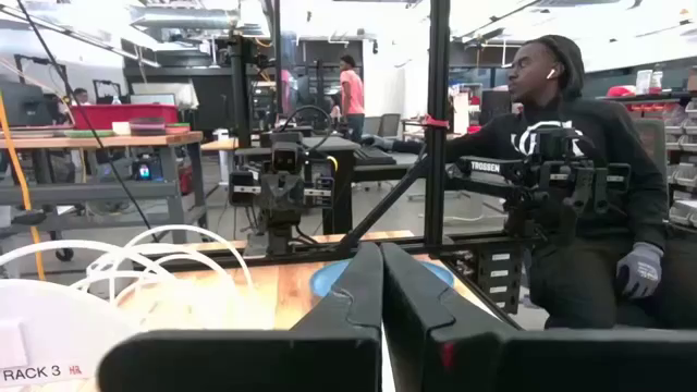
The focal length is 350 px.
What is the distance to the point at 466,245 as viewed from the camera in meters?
0.873

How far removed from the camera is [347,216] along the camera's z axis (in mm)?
1411

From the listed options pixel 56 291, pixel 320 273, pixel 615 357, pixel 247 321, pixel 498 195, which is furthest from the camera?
pixel 498 195

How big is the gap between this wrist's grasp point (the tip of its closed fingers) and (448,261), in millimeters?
787

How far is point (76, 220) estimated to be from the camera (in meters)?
2.723

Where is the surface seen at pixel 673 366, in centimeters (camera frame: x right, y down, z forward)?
(3.3, 1.7, 3.6)

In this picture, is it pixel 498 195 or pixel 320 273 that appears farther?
pixel 498 195

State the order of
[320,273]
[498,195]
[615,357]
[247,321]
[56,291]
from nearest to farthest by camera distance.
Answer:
[615,357]
[56,291]
[247,321]
[320,273]
[498,195]

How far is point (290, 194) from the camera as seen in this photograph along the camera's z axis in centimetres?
63.9

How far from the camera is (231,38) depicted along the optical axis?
126.0cm

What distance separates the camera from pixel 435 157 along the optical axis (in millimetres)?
803

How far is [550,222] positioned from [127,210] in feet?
10.241

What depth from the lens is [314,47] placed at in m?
5.156

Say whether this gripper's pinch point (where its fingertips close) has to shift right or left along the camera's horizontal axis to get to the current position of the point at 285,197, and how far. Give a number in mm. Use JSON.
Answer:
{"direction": "left", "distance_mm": 128}

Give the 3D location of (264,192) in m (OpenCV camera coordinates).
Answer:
(-0.158, -0.014, 0.640)

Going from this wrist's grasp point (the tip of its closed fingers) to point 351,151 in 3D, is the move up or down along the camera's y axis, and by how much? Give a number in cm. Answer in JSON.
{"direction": "up", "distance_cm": 20.5}

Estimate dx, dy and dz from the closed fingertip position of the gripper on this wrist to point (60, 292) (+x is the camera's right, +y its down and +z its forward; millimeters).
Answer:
(-185, 37, 100)

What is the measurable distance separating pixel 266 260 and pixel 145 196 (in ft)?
6.644

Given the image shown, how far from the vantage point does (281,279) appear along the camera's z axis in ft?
2.493

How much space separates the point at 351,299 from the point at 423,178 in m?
0.792

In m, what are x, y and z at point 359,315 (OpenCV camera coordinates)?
(0.002, 0.020, 0.063)

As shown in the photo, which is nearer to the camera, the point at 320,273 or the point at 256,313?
the point at 256,313

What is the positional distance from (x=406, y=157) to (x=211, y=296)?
1045 mm

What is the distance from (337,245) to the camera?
34.34 inches

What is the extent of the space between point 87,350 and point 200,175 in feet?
10.460

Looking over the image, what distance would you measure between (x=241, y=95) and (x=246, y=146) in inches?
7.54
